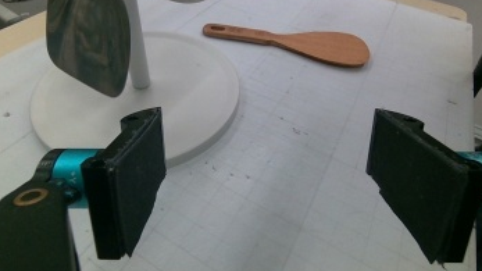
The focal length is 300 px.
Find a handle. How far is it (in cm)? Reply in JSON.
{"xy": [218, 31], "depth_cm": 40.3}
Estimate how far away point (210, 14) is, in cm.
44.9
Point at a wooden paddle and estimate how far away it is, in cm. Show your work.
Pixel: (334, 47)
Endpoints: (205, 26), (368, 53)
Apparent size = sqrt((368 - 205)^2 + (53 - 26)^2) = 165 px
Physical size ≈ 21.8 cm
Depth = focal length * physical size / apparent size = 300 * 21.8 / 165 = 39.6 cm
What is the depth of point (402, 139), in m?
0.085
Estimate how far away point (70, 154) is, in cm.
7.7
